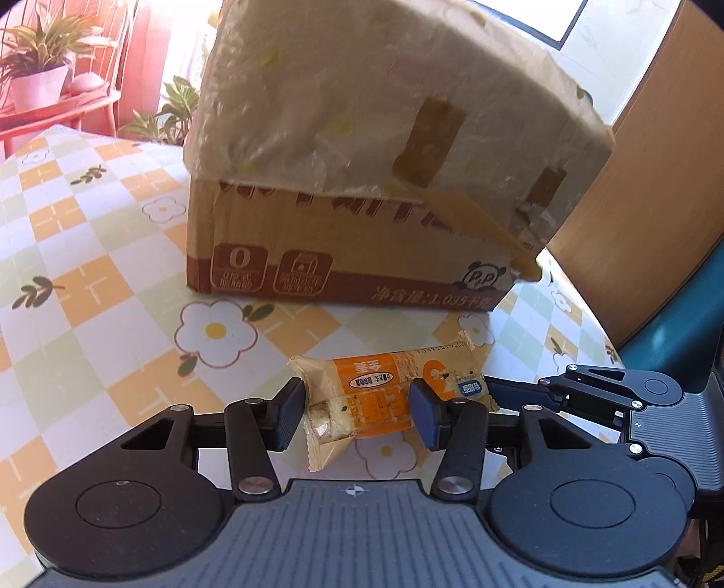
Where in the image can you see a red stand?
(53, 112)

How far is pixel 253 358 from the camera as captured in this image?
21.6 cm

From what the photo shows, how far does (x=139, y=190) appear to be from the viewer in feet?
0.922

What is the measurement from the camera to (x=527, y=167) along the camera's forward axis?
0.197 m

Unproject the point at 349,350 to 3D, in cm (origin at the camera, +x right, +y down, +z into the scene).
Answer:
(-0.5, 3.2, 24.9)

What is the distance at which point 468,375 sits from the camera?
17.5 centimetres

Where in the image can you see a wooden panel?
(656, 181)

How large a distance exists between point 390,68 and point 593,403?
217mm

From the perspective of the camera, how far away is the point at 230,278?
22.0 cm

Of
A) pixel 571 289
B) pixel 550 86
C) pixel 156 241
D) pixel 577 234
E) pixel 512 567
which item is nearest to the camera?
pixel 512 567

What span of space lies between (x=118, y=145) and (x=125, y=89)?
1.464 ft

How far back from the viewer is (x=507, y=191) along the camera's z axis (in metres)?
0.210

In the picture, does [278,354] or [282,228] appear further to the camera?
[278,354]

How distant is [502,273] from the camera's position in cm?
29.0

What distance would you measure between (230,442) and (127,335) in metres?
0.163

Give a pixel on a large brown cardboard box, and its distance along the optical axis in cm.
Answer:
(362,190), 18.5 cm

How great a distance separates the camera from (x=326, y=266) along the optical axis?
23.3 centimetres

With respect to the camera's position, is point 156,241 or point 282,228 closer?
point 282,228

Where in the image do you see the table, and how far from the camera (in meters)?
(91, 317), 0.182 meters

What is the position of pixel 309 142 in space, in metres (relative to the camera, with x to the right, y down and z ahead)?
(-0.024, -0.084, 0.158)

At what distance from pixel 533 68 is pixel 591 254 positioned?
557 mm
